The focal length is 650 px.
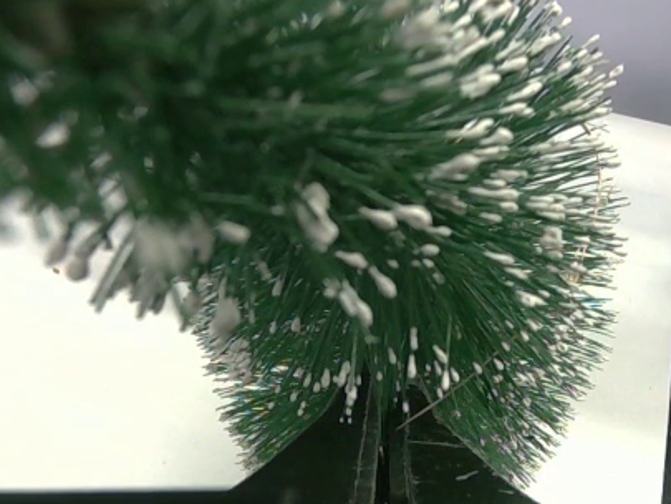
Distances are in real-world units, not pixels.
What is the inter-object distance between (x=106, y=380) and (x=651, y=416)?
381mm

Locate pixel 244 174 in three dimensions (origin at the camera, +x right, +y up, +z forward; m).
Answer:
(-0.012, 0.010, 0.091)

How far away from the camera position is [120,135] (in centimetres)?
8.4

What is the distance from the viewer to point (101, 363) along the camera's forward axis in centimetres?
46.7

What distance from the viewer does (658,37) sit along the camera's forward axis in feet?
2.255

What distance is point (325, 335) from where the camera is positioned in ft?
0.412

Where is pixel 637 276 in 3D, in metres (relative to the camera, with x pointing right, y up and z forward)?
(0.252, -0.020, 0.525)

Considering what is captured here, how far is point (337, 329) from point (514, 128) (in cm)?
4.9

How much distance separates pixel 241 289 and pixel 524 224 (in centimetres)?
5.4

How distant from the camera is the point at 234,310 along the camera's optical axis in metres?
0.126

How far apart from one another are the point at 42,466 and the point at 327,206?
1.283 ft

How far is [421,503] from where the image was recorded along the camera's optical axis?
7.0cm

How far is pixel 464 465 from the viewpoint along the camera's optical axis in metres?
0.085

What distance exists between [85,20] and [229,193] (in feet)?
0.088

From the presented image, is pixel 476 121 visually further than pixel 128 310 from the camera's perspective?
No

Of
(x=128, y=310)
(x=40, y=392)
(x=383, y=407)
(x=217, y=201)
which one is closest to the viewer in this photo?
(x=217, y=201)

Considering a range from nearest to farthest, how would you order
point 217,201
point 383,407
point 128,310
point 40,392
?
point 217,201 < point 383,407 < point 40,392 < point 128,310

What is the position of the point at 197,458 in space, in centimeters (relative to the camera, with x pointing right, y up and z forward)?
(-8.8, -13.2, 41.2)

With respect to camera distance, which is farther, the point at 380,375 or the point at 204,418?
the point at 204,418

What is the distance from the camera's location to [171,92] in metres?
0.085

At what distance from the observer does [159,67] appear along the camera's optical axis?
0.272ft

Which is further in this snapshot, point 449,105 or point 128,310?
point 128,310

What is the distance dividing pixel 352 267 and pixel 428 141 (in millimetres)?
23
